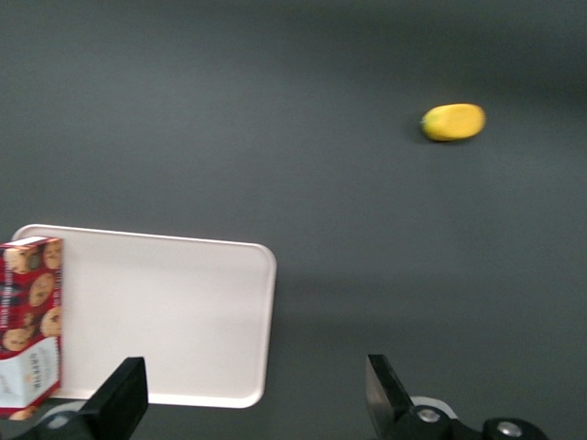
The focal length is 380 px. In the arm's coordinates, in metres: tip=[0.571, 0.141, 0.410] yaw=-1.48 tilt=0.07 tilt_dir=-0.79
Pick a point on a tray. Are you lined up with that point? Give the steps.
Tray: at (163, 309)
Going straight down, the gripper lands at: (257, 239)
Gap right in the picture ≈ -0.141 m
Gap up in the picture ≈ -0.101 m
Picture right, in the arm's axes = (cos(yaw), sin(yaw)) = (cos(-1.48), sin(-1.48)) = (0.091, -0.996)
Picture up, in the arm's axes = (-sin(yaw), cos(yaw)) = (0.996, 0.091)
Move = gap right × picture right + gap up × picture up = -0.141 × (0.091, -0.996) + (-0.101) × (0.996, 0.091) = (-0.113, 0.131) m
Target = tip + move = (0.571, 0.141) + (-0.113, 0.131) = (0.458, 0.272) m
Length of the move = √((-0.113)² + 0.131²) = 0.173 m
Lined up (within 0.02 m)? 0.173 ≥ 0.02, so no
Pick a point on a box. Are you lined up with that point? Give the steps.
Box: at (26, 324)
Going straight down, the gripper lands at: (257, 239)
Gap right in the picture ≈ -0.296 m
Gap up in the picture ≈ -0.094 m
Picture right, in the arm's axes = (cos(yaw), sin(yaw)) = (cos(-1.48), sin(-1.48)) = (0.091, -0.996)
Picture up, in the arm's axes = (-sin(yaw), cos(yaw)) = (0.996, 0.091)
Move = gap right × picture right + gap up × picture up = -0.296 × (0.091, -0.996) + (-0.094) × (0.996, 0.091) = (-0.121, 0.286) m
Target = tip + move = (0.571, 0.141) + (-0.121, 0.286) = (0.450, 0.427) m
Length of the move = √((-0.121)² + 0.286²) = 0.311 m
Lined up (within 0.02 m)? 0.311 ≥ 0.02, so no
